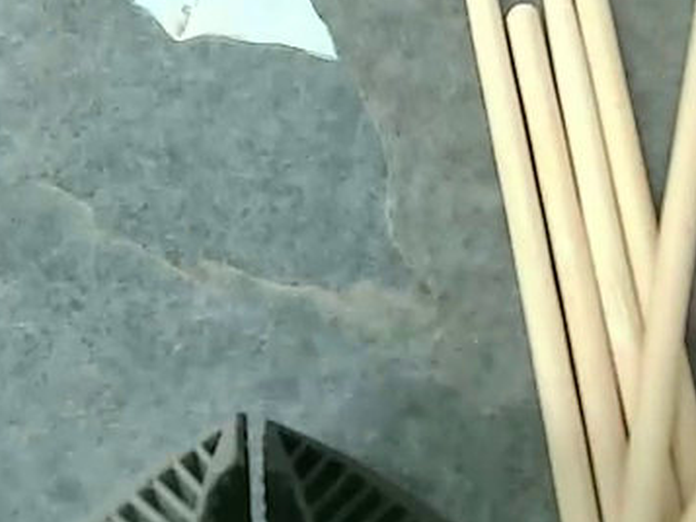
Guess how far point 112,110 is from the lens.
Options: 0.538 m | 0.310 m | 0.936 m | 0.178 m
0.178 m
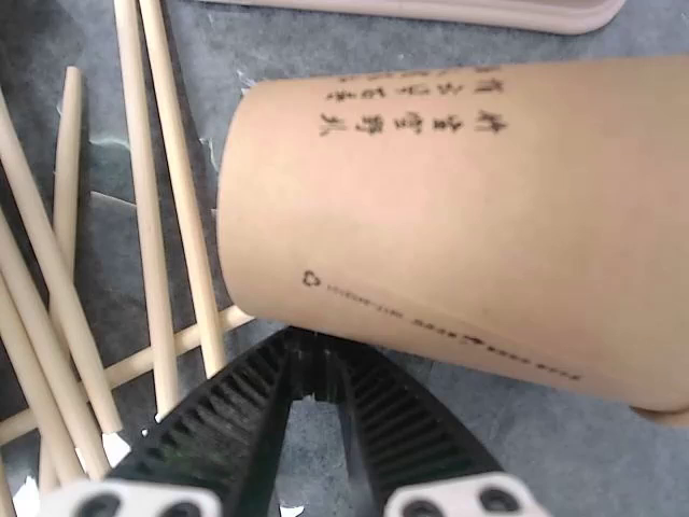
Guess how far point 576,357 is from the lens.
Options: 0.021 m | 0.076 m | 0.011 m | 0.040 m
0.076 m
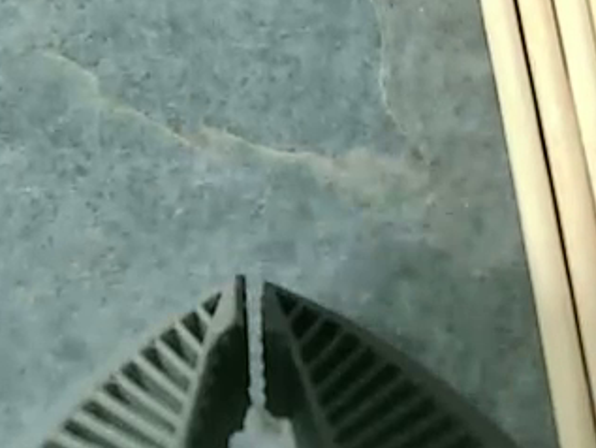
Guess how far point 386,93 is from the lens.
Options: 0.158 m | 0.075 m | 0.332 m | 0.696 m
0.158 m
